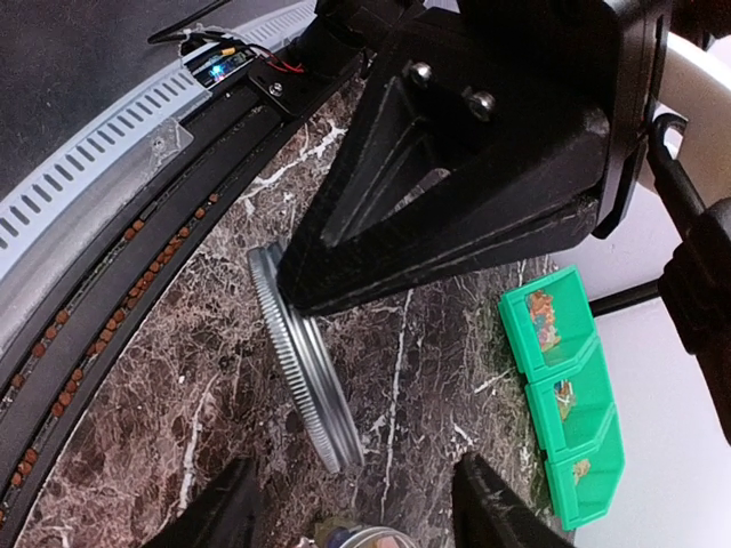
depth to the point at (372, 111): 0.09 m
closer to camera (the lid at (306, 371) vs the point at (636, 301)): The lid at (306, 371)
closer to camera (the point at (292, 421) vs the point at (291, 125)): The point at (292, 421)
the point at (155, 383) range from camera: 0.22 m
